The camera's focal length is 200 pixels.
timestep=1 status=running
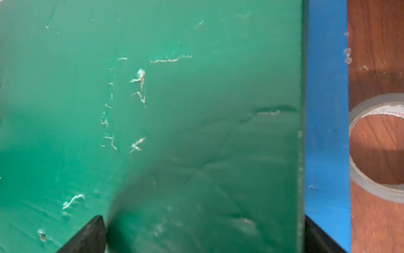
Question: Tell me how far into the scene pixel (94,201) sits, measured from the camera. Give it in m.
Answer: Somewhere near 0.105 metres.

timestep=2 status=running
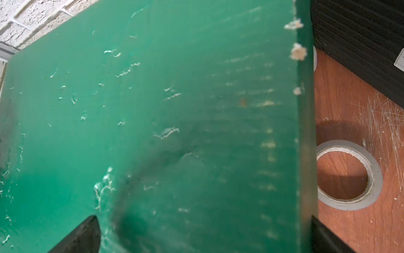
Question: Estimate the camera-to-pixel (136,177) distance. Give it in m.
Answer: Maybe 0.106 metres.

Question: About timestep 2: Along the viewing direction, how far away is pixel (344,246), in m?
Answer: Around 0.072 metres.

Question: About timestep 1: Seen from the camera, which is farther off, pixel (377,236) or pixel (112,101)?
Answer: I think pixel (377,236).

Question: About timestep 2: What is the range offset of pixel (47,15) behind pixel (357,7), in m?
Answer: It's 0.240 metres farther away.

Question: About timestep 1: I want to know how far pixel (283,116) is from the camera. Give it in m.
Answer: Somewhere near 0.066 metres.

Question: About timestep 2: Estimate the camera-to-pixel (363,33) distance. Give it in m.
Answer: 0.243 metres.

